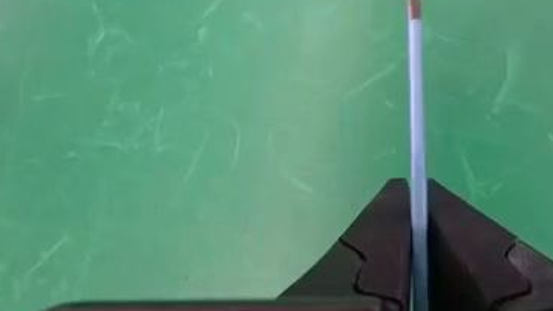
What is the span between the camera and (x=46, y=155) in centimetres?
20.8

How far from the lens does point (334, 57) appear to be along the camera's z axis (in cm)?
20.9

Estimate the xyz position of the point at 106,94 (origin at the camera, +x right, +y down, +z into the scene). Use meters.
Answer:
(-0.068, -0.026, 0.217)

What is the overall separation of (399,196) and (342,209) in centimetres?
8.5

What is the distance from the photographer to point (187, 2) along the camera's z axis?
23.6cm

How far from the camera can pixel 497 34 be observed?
20.2cm

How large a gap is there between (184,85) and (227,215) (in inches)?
2.45

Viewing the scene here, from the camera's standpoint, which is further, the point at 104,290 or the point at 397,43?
the point at 397,43

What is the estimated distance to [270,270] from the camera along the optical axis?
0.172 m

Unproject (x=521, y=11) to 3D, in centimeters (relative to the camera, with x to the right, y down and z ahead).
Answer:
(11.1, -6.5, 20.6)

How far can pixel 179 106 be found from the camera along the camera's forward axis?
0.685ft

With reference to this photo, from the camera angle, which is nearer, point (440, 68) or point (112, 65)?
point (440, 68)

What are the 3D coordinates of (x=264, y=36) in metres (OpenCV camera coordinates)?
(-0.005, -0.053, 0.220)

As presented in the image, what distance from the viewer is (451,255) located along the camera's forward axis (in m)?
0.073

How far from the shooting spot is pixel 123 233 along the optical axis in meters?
0.188

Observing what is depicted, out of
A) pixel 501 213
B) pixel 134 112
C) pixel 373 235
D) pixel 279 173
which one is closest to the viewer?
pixel 373 235

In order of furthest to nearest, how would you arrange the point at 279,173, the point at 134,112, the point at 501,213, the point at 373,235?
the point at 134,112 → the point at 279,173 → the point at 501,213 → the point at 373,235

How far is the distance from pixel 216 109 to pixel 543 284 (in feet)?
0.531

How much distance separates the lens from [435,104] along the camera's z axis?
19.1cm

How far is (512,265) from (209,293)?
0.409 ft

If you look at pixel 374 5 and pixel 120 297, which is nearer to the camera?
pixel 120 297

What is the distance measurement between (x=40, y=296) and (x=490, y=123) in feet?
0.556

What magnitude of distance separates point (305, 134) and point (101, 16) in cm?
11.5
